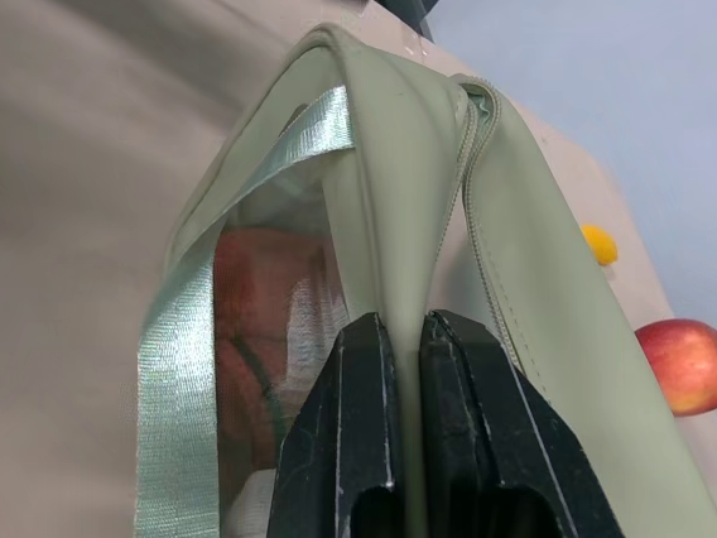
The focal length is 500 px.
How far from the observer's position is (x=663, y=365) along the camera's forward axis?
41.6cm

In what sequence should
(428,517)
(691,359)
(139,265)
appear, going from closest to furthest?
(428,517), (139,265), (691,359)

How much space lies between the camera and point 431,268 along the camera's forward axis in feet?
0.314

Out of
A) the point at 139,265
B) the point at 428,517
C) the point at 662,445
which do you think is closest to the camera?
the point at 428,517

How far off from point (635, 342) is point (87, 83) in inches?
10.88

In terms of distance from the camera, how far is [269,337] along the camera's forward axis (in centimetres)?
14.4

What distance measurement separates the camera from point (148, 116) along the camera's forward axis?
0.271 metres

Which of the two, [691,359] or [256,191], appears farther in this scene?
[691,359]

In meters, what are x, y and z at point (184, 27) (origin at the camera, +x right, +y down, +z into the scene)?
(-0.115, -0.160, 0.330)

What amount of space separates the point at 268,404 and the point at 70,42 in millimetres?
243

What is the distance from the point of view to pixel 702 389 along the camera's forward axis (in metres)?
0.403

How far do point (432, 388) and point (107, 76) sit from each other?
275 mm

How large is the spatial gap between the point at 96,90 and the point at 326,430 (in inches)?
10.35

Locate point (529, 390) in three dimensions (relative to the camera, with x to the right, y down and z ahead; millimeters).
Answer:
(24, 17, 68)

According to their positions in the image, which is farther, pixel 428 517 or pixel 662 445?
pixel 662 445

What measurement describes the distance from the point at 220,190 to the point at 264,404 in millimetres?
75

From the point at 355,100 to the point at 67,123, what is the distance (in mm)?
193

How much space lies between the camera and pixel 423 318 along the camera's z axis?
88 millimetres

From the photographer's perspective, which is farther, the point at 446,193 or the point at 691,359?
the point at 691,359

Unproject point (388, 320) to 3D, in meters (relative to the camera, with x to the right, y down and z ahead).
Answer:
(0.005, 0.009, 0.086)

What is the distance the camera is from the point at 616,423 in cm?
10.4

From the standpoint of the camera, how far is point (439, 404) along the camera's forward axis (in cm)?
6.7

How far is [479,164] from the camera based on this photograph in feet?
0.436
